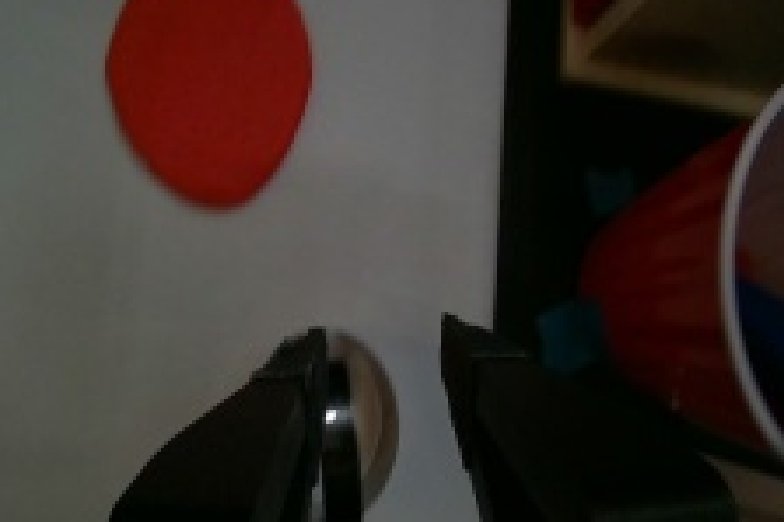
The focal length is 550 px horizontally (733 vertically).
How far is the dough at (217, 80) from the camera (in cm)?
22.2
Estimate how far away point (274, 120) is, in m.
0.229
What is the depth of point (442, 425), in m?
0.238
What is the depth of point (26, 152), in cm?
21.5
